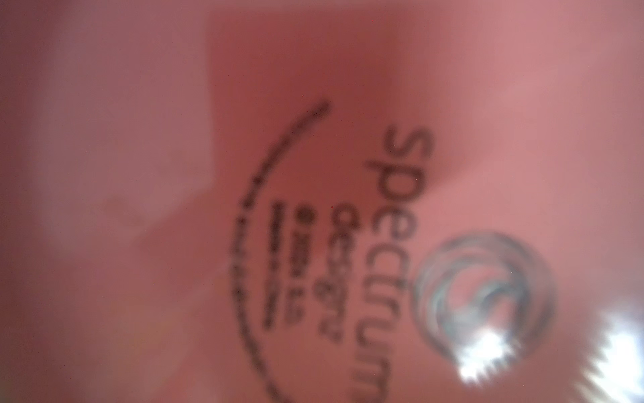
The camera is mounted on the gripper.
### how far away is the spot at (303,343) from the camera in this shot
Answer in a sentence.
It's roughly 2.3 centimeters from the lens.

### Give me the range from the camera to the spot at (364,391). Tell me briefly.
2.3 centimeters.

### Please report the distance between the lens and the spot at (283,325). Answer in a sentence.
I'd estimate 2.3 centimeters.

### the depth at the spot at (357,369)? Answer in a sentence.
Its depth is about 2.3 centimeters.

### i need the depth for the spot at (344,319)
Tell me briefly.
Around 3.3 centimeters.

